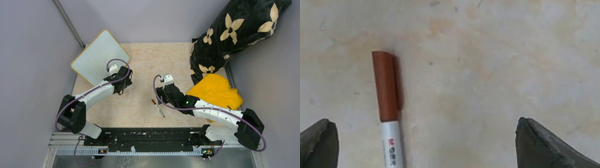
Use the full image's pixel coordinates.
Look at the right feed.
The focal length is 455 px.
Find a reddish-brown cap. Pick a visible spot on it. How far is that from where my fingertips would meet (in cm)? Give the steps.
Where the fingertips would meet: at (426, 128), depth: about 14.9 cm
Reddish-brown cap: at (385, 84), depth: about 26.3 cm
Ahead = object depth - fingertip depth = 26.3 - 14.9 = 11.4 cm
Right of the fingertips: about -2.7 cm
Down from the fingertips: about -1.0 cm
Distance = sqrt(ahead^2 + right^2 + down^2) = sqrt(11.4^2 + (-2.7)^2 + (-1.0)^2) = 11.8 cm
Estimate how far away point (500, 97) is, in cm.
26.5
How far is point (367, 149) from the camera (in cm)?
27.1
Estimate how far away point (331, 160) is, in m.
0.138
